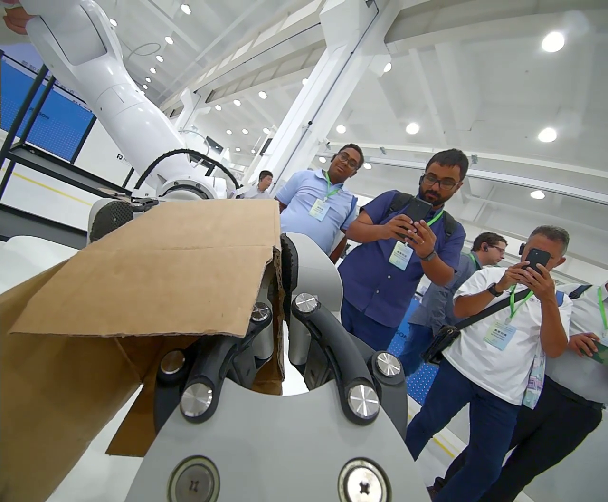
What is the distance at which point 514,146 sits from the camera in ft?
10.254

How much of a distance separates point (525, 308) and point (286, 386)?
1.180m

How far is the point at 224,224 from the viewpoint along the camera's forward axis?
0.118m

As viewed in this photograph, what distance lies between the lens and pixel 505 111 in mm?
2810

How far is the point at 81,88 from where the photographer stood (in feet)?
1.001

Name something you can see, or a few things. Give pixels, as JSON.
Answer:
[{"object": "high white ceiling", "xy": [442, 62]}]

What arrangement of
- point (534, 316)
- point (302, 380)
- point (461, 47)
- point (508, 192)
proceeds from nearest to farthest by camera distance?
1. point (302, 380)
2. point (534, 316)
3. point (461, 47)
4. point (508, 192)

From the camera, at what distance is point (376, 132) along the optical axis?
4316 millimetres

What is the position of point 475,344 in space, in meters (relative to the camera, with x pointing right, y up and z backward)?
(0.910, -0.482, -1.049)

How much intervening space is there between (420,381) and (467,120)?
3.748m

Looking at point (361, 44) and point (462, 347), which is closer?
point (462, 347)

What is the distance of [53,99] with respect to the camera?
2350 mm

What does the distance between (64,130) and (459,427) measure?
5.355 metres

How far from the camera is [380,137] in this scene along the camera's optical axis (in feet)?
14.278

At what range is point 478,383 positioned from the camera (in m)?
1.000

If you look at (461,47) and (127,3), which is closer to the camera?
(461,47)

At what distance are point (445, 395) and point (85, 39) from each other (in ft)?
5.620

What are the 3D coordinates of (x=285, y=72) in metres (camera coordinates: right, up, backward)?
(-0.078, 3.055, -3.897)
